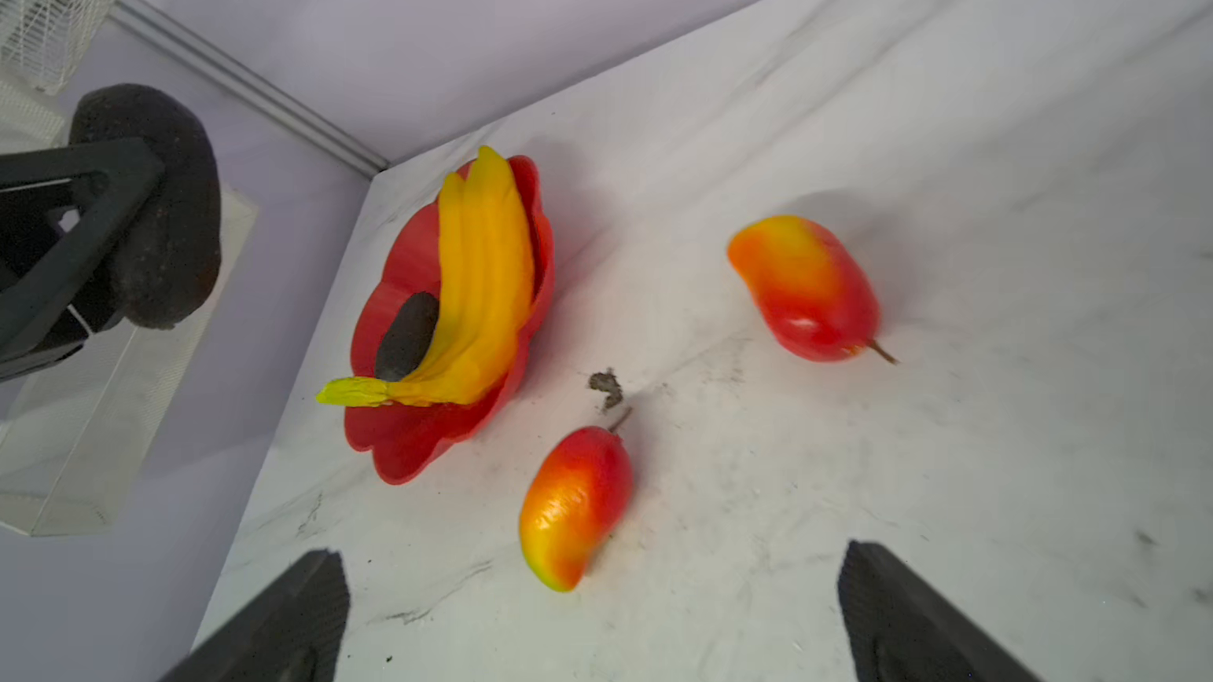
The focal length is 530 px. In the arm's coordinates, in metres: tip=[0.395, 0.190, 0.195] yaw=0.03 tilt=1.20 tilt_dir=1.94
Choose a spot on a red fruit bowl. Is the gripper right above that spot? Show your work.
Red fruit bowl: at (413, 460)
Spot straight below the gripper: (881, 618)
Offset right in the picture ≈ -0.267 m
Offset up in the picture ≈ 0.099 m
Picture right, in the arm's axes = (cos(yaw), sin(yaw)) = (cos(0.03), sin(0.03)) = (1.000, 0.030)
Picture up, in the arm's axes = (-sin(yaw), cos(yaw)) = (-0.030, 1.000)
Move = offset right * picture right + offset up * picture up = -0.267 * (1.000, 0.030) + 0.099 * (-0.030, 1.000) = (-0.270, 0.091) m
New position = tip + move = (0.395, 0.190) + (-0.270, 0.091) = (0.125, 0.281) m
Length of the move = sqrt((-0.270)^2 + 0.091^2) = 0.285 m
Lined up (within 0.02 m)? 0.285 >= 0.02, so no
